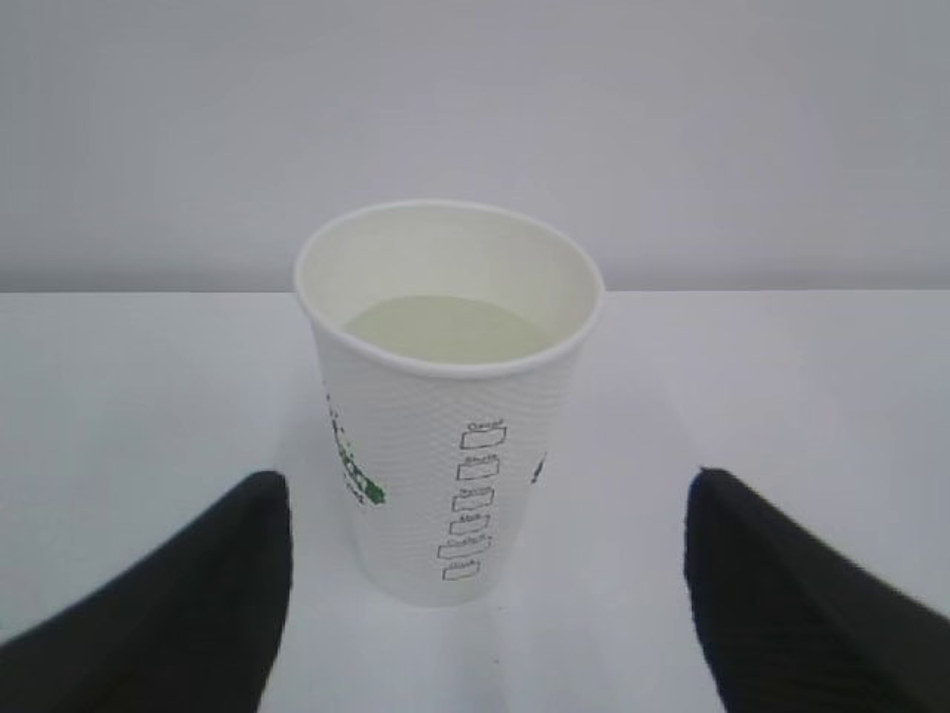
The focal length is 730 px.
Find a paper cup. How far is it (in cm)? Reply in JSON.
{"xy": [451, 431], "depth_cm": 17.7}
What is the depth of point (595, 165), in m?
0.398
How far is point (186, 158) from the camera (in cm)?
37.3
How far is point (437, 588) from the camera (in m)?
0.236
